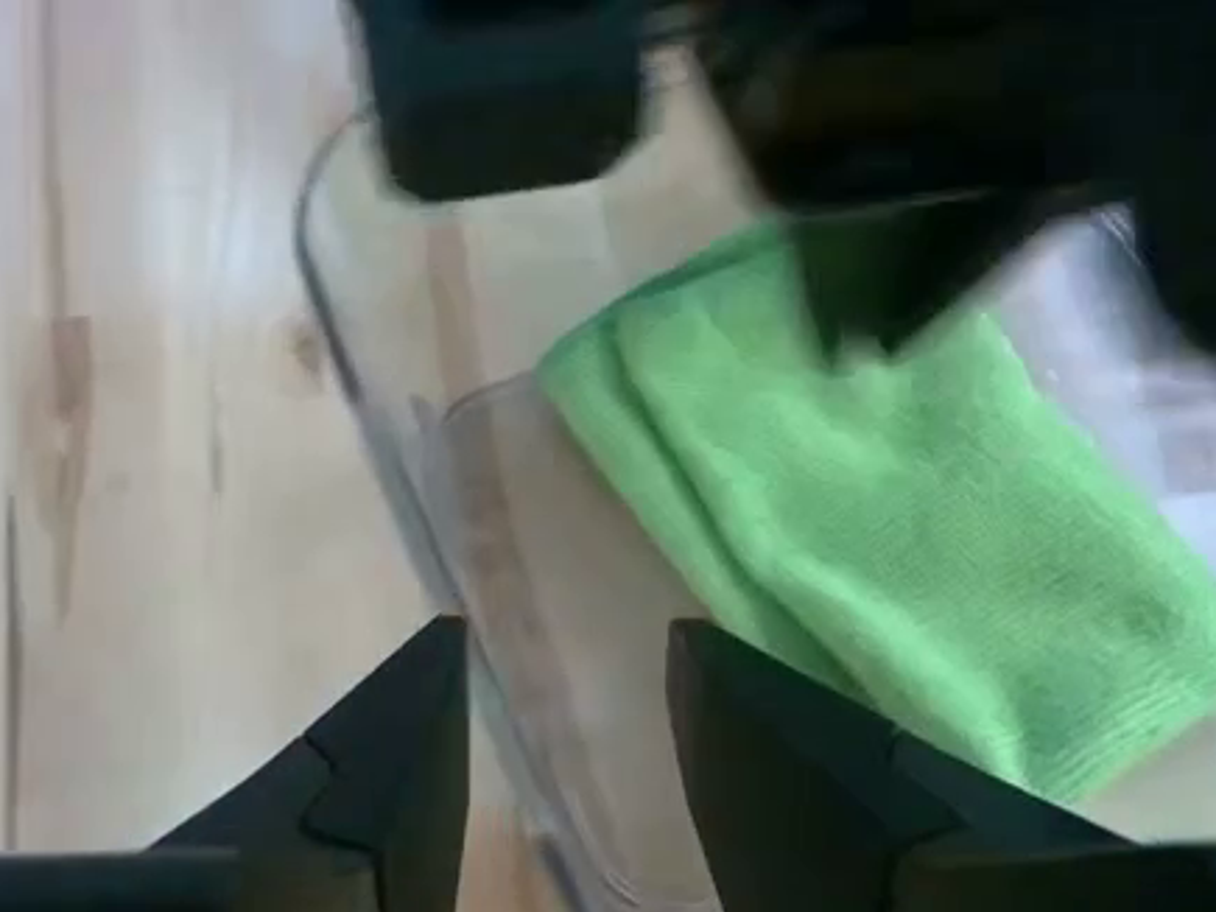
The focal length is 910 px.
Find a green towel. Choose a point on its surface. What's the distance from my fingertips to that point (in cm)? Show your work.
Where the fingertips would meet: pixel (590, 658), depth ≈ 10.9 cm
Green towel: pixel (904, 530), depth ≈ 22.4 cm
Ahead = object depth - fingertip depth = 22.4 - 10.9 = 11.5 cm
Right of the fingertips ≈ 8.9 cm
Down from the fingertips ≈ -1.2 cm
Straight-line distance = √(ahead² + right² + down²) = √(11.5² + 8.9² + (-1.2)²) = 14.6 cm
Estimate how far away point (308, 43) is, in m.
0.30
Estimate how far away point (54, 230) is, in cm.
27.3
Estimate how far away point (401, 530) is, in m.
0.25
